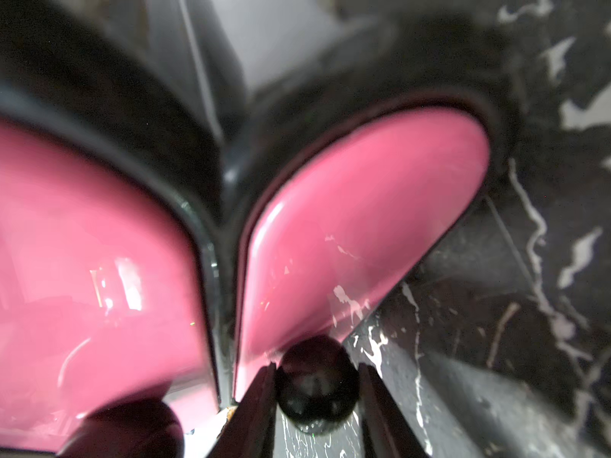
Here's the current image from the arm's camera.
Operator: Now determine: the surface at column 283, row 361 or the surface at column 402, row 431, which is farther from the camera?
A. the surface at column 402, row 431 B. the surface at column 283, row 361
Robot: B. the surface at column 283, row 361
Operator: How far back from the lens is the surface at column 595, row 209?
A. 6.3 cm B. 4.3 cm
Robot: B. 4.3 cm
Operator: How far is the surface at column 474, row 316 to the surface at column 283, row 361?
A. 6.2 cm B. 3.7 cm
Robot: A. 6.2 cm
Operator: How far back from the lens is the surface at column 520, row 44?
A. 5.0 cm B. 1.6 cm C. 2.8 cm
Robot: A. 5.0 cm
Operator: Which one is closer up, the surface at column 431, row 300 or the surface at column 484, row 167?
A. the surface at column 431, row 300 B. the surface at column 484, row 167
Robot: B. the surface at column 484, row 167
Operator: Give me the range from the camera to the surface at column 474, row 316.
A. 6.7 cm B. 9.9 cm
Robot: A. 6.7 cm
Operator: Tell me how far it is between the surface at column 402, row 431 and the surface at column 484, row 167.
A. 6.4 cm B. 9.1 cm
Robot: A. 6.4 cm
